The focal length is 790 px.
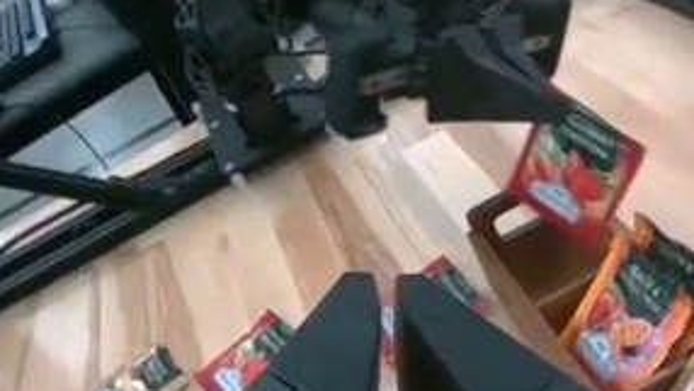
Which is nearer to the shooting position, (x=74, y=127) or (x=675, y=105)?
(x=675, y=105)

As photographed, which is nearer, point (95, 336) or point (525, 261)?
point (525, 261)

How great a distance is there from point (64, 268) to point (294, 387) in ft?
2.525

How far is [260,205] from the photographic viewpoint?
737 millimetres

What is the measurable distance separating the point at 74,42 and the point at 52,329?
58.5 centimetres

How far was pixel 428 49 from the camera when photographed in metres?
0.458

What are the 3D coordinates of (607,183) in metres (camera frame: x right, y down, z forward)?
(0.138, -0.007, 0.424)

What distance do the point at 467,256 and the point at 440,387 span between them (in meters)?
0.495

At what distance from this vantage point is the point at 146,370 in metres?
0.616

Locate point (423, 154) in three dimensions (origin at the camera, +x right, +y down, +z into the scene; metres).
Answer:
(0.066, -0.037, 0.693)

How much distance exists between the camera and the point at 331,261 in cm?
63.0

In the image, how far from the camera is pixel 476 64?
45.1cm

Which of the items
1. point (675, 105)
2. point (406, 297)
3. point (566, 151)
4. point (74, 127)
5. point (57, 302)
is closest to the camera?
point (406, 297)

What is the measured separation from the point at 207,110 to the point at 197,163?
0.222 feet

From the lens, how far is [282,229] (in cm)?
69.2

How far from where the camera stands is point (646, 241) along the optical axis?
1.365ft

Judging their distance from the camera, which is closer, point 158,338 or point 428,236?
point 428,236

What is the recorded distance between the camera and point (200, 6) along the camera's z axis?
0.675 meters

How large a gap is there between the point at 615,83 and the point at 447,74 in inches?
9.98

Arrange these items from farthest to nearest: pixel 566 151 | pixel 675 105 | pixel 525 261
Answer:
pixel 675 105 > pixel 525 261 > pixel 566 151

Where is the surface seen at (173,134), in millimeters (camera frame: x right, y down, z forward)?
(-206, -72, 921)

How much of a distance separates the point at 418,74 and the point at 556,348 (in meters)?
0.171

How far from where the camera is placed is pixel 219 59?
719mm
